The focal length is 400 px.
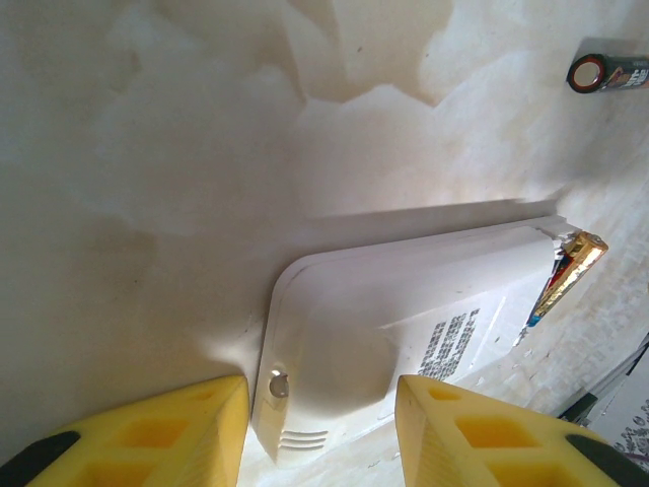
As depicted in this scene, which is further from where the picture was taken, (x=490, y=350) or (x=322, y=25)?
(x=490, y=350)

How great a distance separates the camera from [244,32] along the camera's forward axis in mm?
57

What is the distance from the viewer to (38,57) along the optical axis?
0.045m

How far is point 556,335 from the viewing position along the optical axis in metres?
0.241

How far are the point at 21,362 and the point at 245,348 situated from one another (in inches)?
1.58

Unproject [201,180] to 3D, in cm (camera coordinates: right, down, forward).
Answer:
(-1.9, -1.1, 6.4)

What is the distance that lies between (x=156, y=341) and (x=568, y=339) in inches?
11.02

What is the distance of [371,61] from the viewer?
0.072 meters

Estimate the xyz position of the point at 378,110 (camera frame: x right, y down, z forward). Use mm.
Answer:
(12, -27, 78)

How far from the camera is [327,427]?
0.087m

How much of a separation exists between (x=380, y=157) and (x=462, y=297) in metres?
0.039

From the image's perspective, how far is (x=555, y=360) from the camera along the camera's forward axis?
272mm

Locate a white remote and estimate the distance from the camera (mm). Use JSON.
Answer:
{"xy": [406, 316], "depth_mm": 84}

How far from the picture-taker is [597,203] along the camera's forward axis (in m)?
0.177

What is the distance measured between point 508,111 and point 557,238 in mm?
50

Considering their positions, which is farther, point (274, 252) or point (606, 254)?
point (606, 254)

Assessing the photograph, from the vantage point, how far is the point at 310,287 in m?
0.077

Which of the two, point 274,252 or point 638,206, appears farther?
point 638,206
